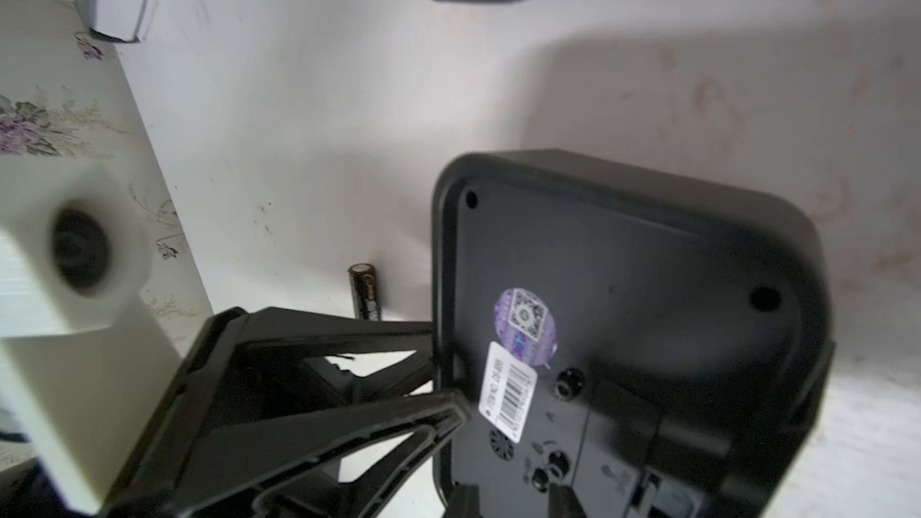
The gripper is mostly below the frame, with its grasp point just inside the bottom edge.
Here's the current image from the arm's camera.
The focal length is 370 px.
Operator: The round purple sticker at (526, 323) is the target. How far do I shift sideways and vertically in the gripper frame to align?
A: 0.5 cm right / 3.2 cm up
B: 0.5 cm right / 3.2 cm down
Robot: A
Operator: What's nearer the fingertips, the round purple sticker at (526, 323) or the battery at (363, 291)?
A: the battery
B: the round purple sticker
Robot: B
